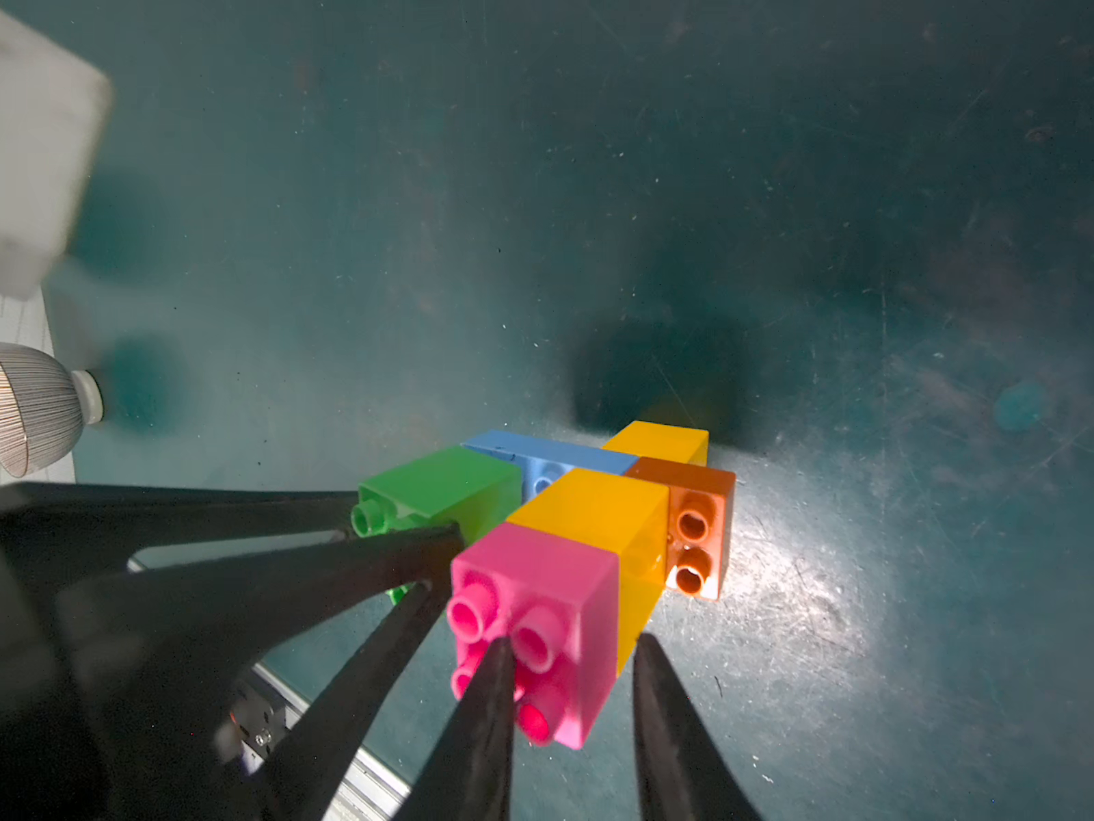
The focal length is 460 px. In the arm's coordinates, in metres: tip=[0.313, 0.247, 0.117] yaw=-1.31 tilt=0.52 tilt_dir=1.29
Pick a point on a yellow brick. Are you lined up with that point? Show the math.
Yellow brick: at (604, 511)
Where the gripper would land: (562, 667)
Offset right in the image ≈ -0.001 m
Offset up in the image ≈ 0.022 m
Image right, in the arm's axes = (cos(yaw), sin(yaw)) = (cos(-1.31), sin(-1.31)) = (0.258, -0.966)
Image up, in the arm's axes = (-sin(yaw), cos(yaw)) = (0.966, 0.258)
Move = offset right × image right + offset up × image up = -0.001 × (0.258, -0.966) + 0.022 × (0.966, 0.258) = (0.021, 0.007) m
New position = tip + move = (0.313, 0.247) + (0.021, 0.007) = (0.334, 0.254) m
Length of the move = √(0.021² + 0.007²) = 0.022 m
Lined up (within 0.02 m)? 0.022 ≥ 0.02, so no
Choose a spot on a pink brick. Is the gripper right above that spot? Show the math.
Pink brick: at (536, 585)
Where the gripper would land: (562, 667)
Offset right in the image ≈ -0.003 m
Offset up in the image ≈ 0.021 m
Image right, in the arm's axes = (cos(yaw), sin(yaw)) = (cos(-1.31), sin(-1.31)) = (0.258, -0.966)
Image up, in the arm's axes = (-sin(yaw), cos(yaw)) = (0.966, 0.258)
Move = offset right × image right + offset up × image up = -0.003 × (0.258, -0.966) + 0.021 × (0.966, 0.258) = (0.020, 0.008) m
New position = tip + move = (0.313, 0.247) + (0.020, 0.008) = (0.333, 0.255) m
Length of the move = √(0.020² + 0.008²) = 0.022 m
Lined up (within 0.02 m)? 0.022 ≥ 0.02, so no
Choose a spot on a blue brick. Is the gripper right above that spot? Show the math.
Blue brick: at (545, 460)
Where the gripper would land: (562, 667)
Offset right in the image ≈ -0.030 m
Offset up in the image ≈ 0.024 m
Image right, in the arm's axes = (cos(yaw), sin(yaw)) = (cos(-1.31), sin(-1.31)) = (0.258, -0.966)
Image up, in the arm's axes = (-sin(yaw), cos(yaw)) = (0.966, 0.258)
Move = offset right × image right + offset up × image up = -0.030 × (0.258, -0.966) + 0.024 × (0.966, 0.258) = (0.015, 0.035) m
New position = tip + move = (0.313, 0.247) + (0.015, 0.035) = (0.328, 0.282) m
Length of the move = √(0.015² + 0.035²) = 0.038 m
Lined up (within 0.02 m)? 0.038 ≥ 0.02, so no
